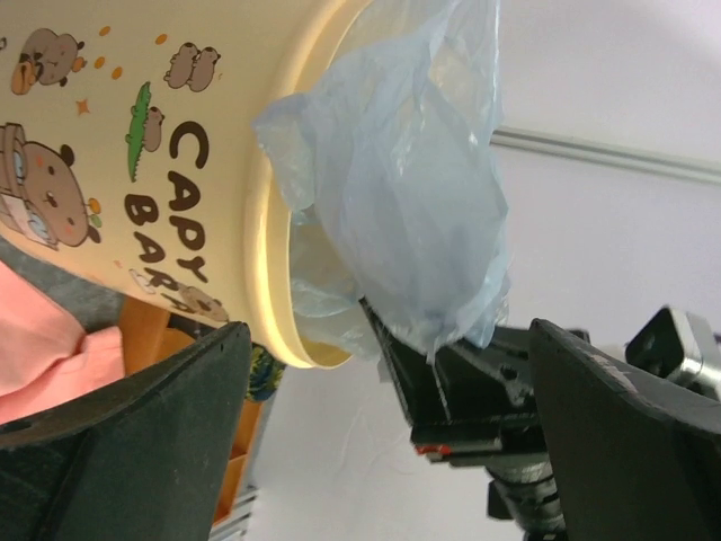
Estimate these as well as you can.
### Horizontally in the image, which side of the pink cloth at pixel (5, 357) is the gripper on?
Right.

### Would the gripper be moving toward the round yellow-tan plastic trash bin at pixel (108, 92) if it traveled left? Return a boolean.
True

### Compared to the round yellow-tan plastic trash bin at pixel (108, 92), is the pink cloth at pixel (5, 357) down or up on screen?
Down.

